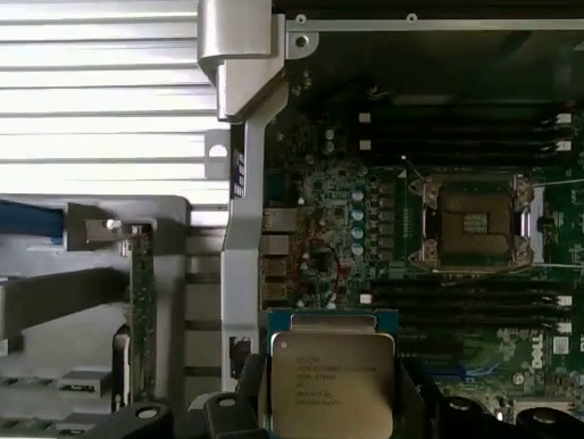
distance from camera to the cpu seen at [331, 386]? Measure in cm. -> approximately 13.5 cm
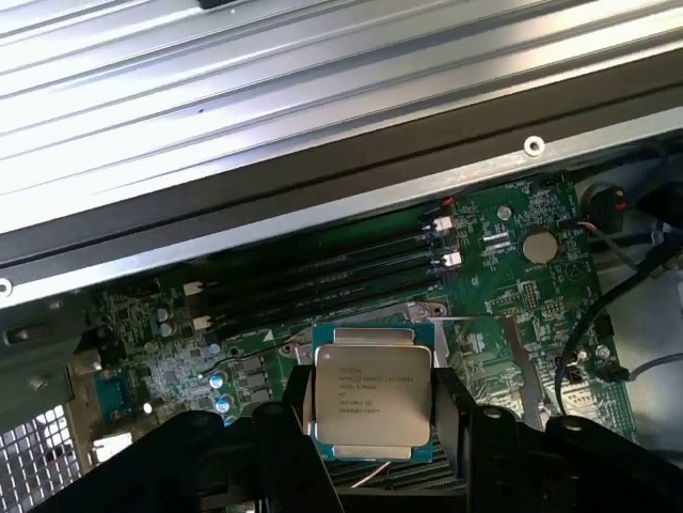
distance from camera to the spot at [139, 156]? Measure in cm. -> approximately 28.0 cm
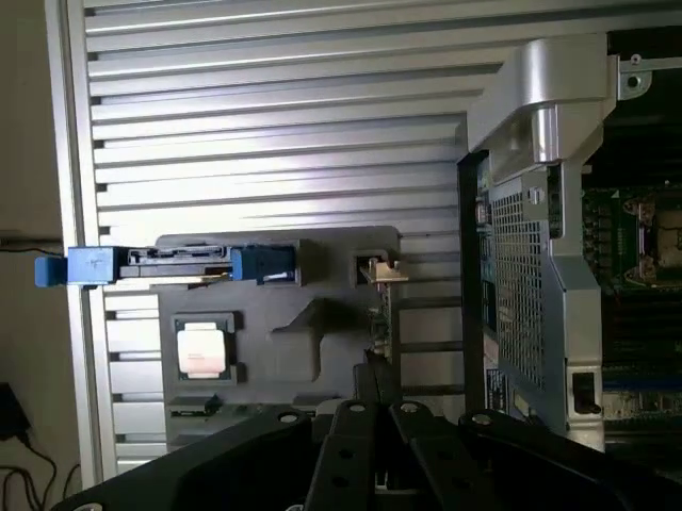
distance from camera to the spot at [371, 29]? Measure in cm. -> approximately 36.2 cm
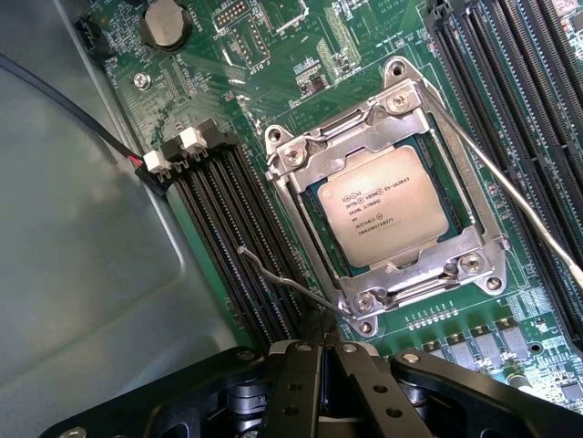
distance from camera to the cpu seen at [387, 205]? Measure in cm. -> approximately 14.3 cm
